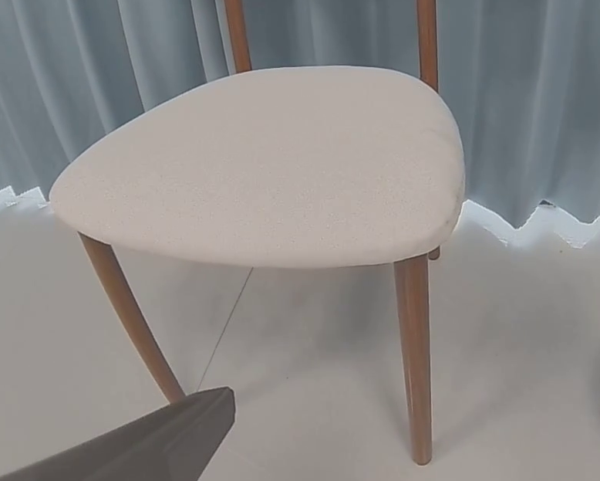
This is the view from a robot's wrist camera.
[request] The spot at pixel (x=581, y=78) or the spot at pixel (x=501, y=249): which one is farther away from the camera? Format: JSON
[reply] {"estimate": "spot at pixel (x=501, y=249)"}
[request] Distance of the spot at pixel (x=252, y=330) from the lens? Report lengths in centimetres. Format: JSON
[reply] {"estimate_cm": 76.4}
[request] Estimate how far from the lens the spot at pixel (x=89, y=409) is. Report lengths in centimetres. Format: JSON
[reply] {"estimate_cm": 69.0}
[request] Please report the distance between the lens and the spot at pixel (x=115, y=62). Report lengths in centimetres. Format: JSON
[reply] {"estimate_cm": 85.6}
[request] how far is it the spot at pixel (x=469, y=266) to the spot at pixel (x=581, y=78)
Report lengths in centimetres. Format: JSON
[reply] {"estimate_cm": 45.1}
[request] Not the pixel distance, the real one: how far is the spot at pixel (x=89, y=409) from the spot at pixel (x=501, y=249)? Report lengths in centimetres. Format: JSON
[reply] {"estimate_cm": 87.2}
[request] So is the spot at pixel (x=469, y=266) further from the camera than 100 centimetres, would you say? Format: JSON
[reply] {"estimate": false}
